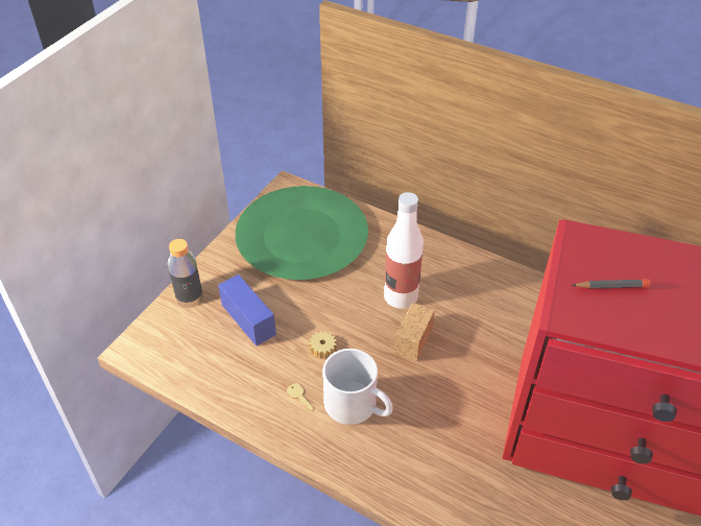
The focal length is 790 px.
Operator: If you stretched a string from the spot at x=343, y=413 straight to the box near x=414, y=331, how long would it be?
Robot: That's roughly 0.18 metres.
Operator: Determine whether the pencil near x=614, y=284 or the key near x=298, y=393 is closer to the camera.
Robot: That would be the pencil.
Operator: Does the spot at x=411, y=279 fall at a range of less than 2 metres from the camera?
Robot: Yes.
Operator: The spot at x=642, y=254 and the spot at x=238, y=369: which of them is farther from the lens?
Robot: The spot at x=238, y=369.
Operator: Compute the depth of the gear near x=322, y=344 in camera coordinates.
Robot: 1.32 metres or so.
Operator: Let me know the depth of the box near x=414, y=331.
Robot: Looks like 1.29 metres.
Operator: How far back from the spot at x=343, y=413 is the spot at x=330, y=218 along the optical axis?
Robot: 0.33 metres more distance.
